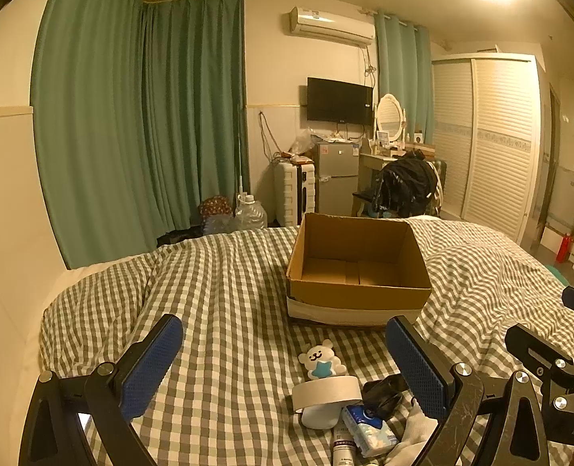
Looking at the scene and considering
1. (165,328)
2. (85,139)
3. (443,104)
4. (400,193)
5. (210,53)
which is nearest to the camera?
(165,328)

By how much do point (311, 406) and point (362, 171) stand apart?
226.8 cm

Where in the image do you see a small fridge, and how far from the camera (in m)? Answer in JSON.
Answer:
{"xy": [337, 177], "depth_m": 2.039}

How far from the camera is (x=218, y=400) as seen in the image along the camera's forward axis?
199 mm

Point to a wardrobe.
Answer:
(494,140)

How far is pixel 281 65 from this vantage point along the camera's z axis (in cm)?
190.8

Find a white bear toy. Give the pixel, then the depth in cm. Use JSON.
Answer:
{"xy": [322, 360], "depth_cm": 27.9}

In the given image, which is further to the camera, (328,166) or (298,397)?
(328,166)

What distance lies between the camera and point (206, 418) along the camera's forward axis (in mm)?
173

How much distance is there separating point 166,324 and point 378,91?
2.792 meters

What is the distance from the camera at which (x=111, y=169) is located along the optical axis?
1.060 metres

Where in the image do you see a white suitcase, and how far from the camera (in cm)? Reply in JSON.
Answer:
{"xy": [293, 188], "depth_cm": 193.0}

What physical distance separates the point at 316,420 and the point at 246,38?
255.7 centimetres

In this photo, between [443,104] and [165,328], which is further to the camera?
[443,104]

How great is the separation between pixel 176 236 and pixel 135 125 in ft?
3.418

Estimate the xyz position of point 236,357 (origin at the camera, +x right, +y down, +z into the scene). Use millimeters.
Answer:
(-60, 149, 266)

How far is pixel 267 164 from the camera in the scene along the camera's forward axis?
2.214 meters

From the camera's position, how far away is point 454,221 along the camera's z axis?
71.3cm

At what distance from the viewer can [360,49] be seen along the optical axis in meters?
1.992

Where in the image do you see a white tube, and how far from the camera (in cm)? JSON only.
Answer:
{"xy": [343, 454], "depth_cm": 17.2}

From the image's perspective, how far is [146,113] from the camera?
1683 millimetres

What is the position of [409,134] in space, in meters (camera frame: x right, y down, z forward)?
(1.368, -1.122, 2.370)

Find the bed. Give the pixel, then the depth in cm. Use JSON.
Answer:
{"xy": [213, 293], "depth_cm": 36.2}
